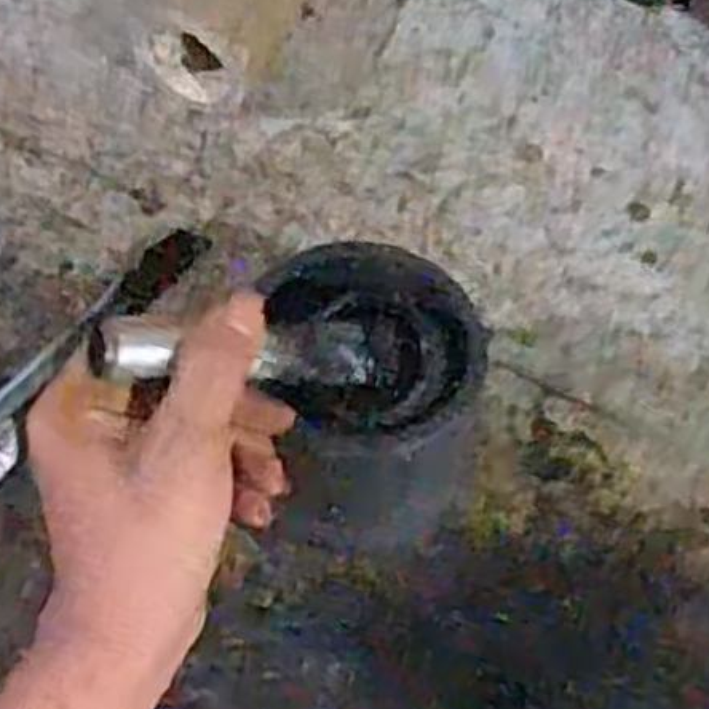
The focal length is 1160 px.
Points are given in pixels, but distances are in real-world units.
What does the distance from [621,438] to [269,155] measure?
0.805 ft

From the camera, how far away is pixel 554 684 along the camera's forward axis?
1.657 feet

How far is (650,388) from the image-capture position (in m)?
0.580

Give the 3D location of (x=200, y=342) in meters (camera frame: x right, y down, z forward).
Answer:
(-0.053, -0.004, 0.394)

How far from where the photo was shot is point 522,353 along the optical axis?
0.588m

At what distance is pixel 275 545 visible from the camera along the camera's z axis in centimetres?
53.0

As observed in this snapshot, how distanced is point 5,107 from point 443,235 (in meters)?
0.263

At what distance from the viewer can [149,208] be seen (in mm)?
622

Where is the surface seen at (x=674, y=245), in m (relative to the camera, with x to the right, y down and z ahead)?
(0.170, -0.059, 0.624)

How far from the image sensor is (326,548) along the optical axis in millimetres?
534

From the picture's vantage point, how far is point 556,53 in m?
0.691

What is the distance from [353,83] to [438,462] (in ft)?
0.808

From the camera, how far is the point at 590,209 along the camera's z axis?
0.635 meters

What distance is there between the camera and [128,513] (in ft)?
1.230

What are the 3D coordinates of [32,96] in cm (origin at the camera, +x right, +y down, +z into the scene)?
(-18.8, -15.0, 66.4)

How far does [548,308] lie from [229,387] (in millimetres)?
255

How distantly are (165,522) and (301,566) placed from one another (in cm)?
15.9

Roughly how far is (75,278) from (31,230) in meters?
0.043
